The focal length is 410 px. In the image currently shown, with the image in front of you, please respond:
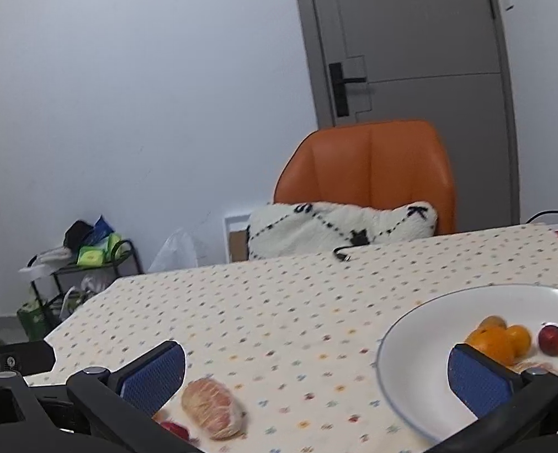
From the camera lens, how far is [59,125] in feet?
6.203

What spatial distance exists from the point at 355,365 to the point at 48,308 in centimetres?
217.9

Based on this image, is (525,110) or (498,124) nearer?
(525,110)

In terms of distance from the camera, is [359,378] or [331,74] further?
[331,74]

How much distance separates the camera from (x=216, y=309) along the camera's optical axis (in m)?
0.491

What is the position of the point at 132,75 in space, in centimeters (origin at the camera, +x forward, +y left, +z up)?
(177.1, 69.6, 71.2)

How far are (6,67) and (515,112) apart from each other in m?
2.628

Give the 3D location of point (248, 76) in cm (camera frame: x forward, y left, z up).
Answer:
(170.6, 13.9, 64.9)

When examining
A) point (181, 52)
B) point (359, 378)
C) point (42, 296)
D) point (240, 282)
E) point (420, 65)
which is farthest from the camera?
point (42, 296)

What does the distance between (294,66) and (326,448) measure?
1.646 metres

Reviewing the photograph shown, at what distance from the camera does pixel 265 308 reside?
46.9 centimetres

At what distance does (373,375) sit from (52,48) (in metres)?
2.212

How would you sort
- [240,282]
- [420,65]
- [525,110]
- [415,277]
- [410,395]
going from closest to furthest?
[410,395] < [415,277] < [240,282] < [525,110] < [420,65]

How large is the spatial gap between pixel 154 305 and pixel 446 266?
38.5 cm

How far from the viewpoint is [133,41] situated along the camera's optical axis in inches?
67.95

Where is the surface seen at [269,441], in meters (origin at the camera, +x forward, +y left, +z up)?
(0.262, 0.009, -0.150)

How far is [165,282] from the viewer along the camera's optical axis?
61.3 centimetres

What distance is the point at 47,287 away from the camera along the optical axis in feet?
6.701

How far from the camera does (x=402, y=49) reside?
5.149ft

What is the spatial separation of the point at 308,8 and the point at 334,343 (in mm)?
1591

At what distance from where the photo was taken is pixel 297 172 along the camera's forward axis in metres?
1.065

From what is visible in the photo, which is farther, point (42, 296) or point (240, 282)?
point (42, 296)

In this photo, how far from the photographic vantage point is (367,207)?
1.034 metres
